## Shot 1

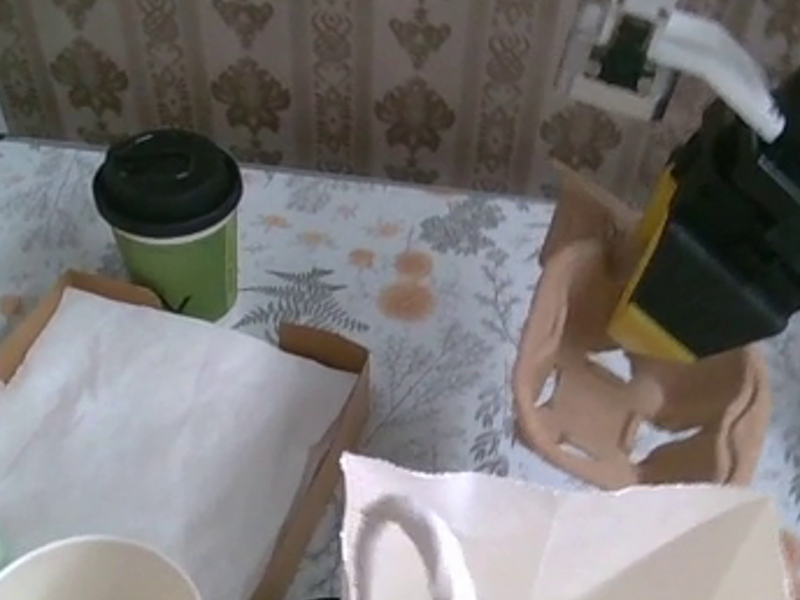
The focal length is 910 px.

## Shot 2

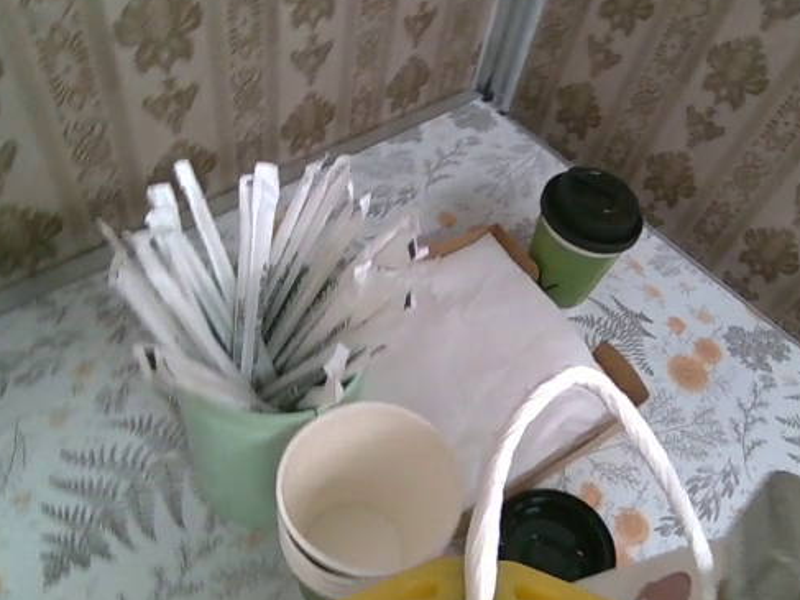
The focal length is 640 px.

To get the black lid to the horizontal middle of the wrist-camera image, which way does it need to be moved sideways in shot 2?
left

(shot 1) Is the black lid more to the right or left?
left

